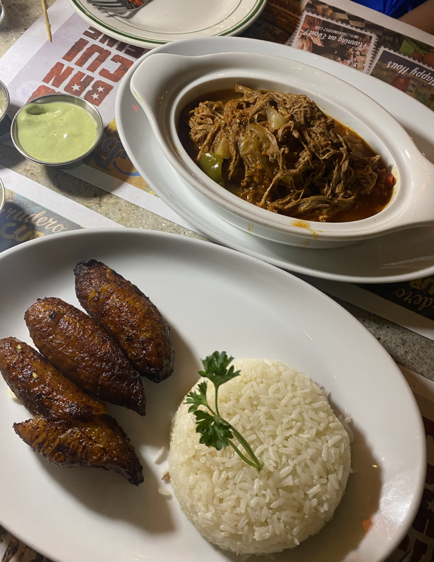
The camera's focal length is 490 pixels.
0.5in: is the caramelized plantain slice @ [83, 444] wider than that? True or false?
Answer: true
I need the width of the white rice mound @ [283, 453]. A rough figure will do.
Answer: approximately 4in
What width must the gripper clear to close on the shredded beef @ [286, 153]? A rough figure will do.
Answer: approximately 3in
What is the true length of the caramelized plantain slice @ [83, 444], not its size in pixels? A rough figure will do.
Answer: approximately 3in
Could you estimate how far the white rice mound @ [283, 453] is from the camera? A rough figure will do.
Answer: approximately 11in
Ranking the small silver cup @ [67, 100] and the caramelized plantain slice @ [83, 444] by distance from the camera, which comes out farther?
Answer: the small silver cup
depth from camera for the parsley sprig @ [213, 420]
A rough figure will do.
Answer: approximately 10in
